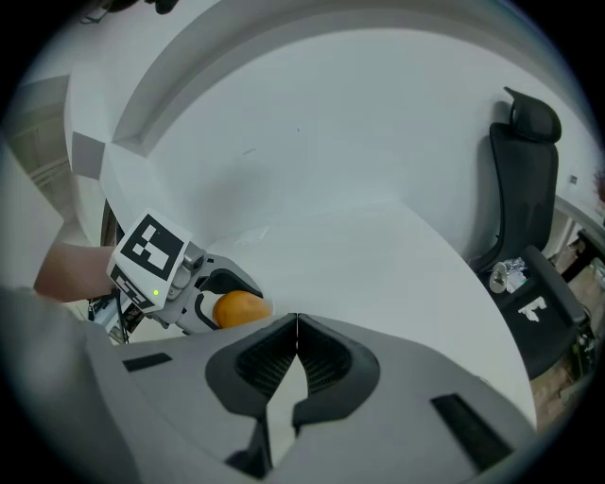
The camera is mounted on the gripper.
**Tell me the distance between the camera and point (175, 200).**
55 cm

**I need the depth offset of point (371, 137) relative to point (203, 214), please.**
-24 cm

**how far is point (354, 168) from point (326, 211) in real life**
17 cm

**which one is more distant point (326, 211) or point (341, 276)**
Point (326, 211)

